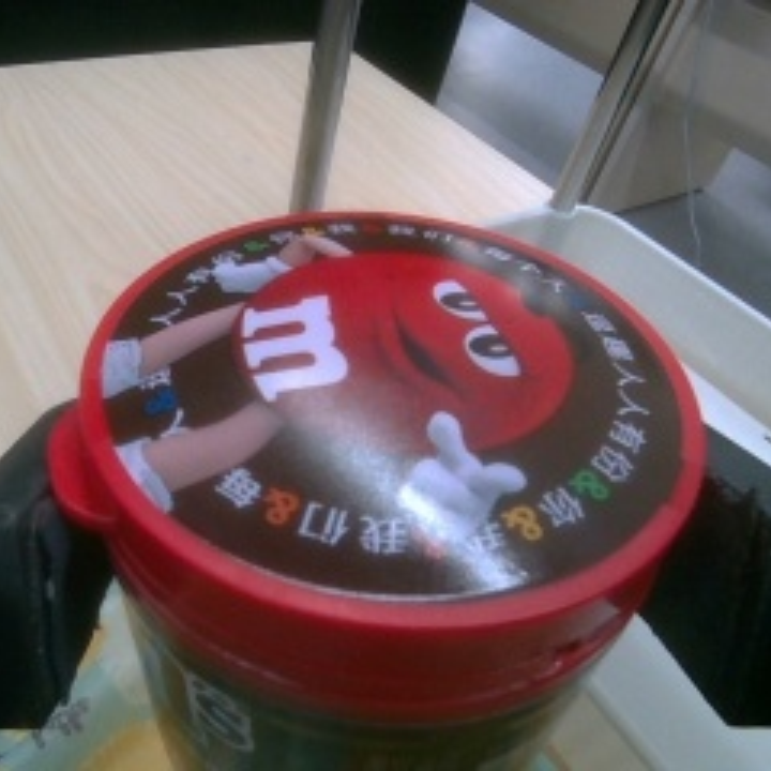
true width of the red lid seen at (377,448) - 62 millimeters
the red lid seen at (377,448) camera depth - 70 millimeters
